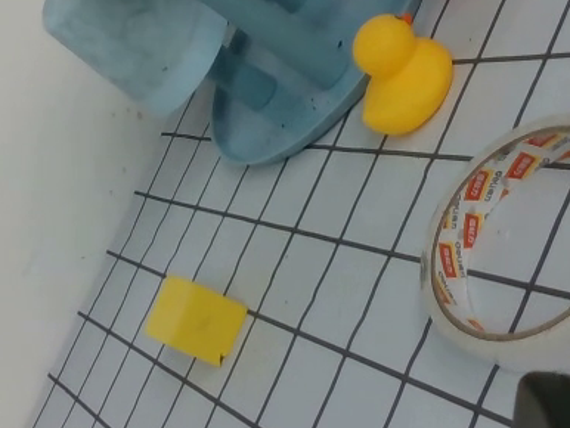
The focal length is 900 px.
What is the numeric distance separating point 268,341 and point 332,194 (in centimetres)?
8.2

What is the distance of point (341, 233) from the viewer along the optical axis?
0.441m

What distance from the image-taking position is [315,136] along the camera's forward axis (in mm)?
494

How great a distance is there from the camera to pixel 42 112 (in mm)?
634

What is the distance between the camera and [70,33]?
48.5 cm

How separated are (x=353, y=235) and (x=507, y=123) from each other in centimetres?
9.1

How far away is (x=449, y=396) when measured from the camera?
0.341 m

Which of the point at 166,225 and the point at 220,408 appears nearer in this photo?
the point at 220,408

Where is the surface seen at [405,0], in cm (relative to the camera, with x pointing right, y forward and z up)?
(6.3, 47.9, 11.3)

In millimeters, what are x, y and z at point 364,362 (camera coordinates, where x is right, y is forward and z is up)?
(34, 386, -63)

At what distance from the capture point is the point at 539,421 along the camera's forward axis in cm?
10.6

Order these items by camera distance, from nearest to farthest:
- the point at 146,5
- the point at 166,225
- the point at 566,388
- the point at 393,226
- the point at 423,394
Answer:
1. the point at 566,388
2. the point at 423,394
3. the point at 393,226
4. the point at 146,5
5. the point at 166,225

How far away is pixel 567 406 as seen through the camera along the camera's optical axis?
0.340ft

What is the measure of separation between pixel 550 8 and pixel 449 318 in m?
0.153

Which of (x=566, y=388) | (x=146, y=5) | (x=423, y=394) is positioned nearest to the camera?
(x=566, y=388)

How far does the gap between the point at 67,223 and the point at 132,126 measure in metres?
0.089

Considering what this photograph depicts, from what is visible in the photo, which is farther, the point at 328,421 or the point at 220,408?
the point at 220,408

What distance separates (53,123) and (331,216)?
0.274 metres

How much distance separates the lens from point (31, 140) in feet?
2.073

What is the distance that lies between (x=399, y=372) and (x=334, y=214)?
109 mm

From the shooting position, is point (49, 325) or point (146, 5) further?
point (49, 325)

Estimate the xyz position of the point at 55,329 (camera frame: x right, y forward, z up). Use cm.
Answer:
(-16.8, 65.2, -8.5)

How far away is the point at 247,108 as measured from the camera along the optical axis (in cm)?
58.2
